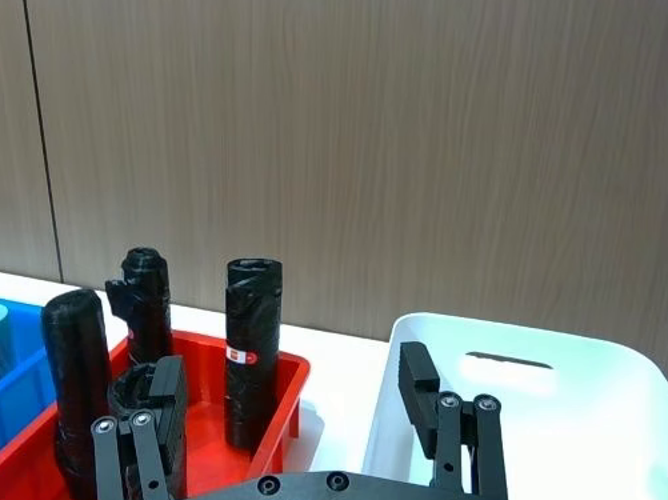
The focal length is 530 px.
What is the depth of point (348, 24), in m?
0.527
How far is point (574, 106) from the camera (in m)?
0.486
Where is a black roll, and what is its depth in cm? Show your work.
Position in the image: (254, 280)
Endpoints: (251, 450), (253, 259)
Span in the image = √((253 - 251)² + (450 - 259)²) = 191 px
True span ≈ 16.2 cm
Distance from the camera = focal length · true span / span in the image = 530 · 16.2 / 191 = 45.0 cm
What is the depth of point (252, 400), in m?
0.429
